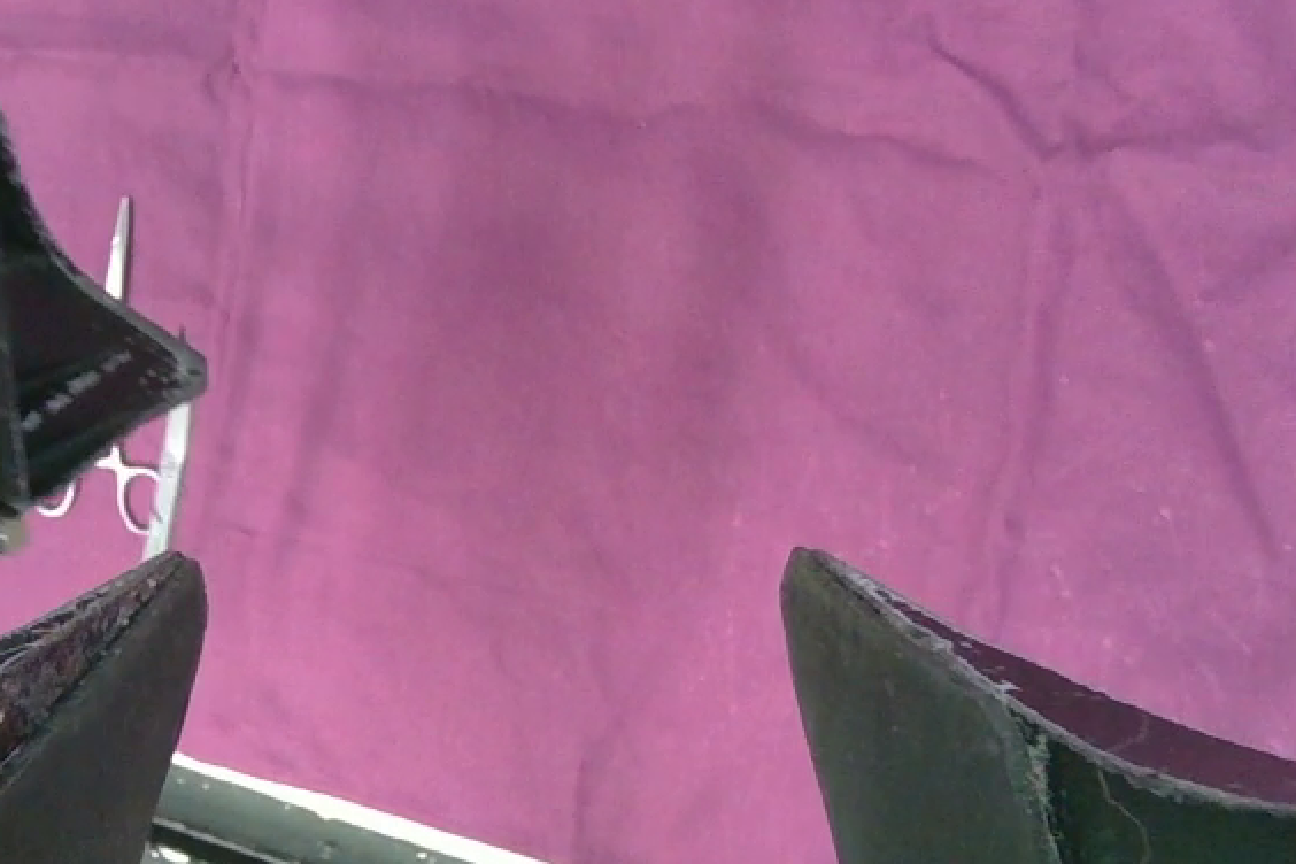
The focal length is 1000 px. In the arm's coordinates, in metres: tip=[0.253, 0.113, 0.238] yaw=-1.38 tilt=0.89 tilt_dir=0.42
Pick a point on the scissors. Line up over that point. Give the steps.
Scissors: pixel (148, 525)
Going straight down, the gripper lands at: (659, 479)
Gap right in the image ≈ -0.217 m
Gap up in the image ≈ -0.024 m
Image right, in the arm's axes = (cos(yaw), sin(yaw)) = (cos(-1.38), sin(-1.38)) = (0.190, -0.982)
Image up, in the arm's axes = (-sin(yaw), cos(yaw)) = (0.982, 0.190)
Move = gap right × image right + gap up × image up = -0.217 × (0.190, -0.982) + (-0.024) × (0.982, 0.190) = (-0.065, 0.209) m
New position = tip + move = (0.253, 0.113) + (-0.065, 0.209) = (0.188, 0.322) m
Length of the move = √((-0.065)² + 0.209²) = 0.219 m
Lined up before moving (within 0.02 m)? 0.219 ≥ 0.02, so no
